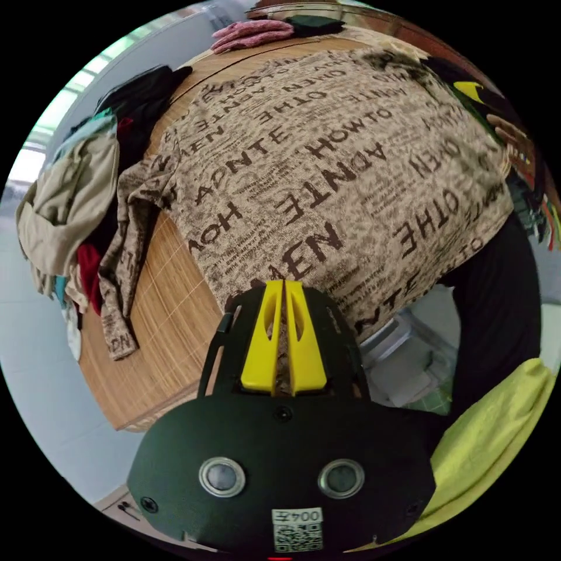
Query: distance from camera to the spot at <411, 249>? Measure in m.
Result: About 0.184 m.
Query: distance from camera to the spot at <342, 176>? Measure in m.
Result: About 0.197 m.
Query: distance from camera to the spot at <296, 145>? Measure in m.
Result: About 0.210 m.
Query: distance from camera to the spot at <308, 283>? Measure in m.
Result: About 0.210 m.
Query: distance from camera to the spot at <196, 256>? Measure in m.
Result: About 0.236 m.
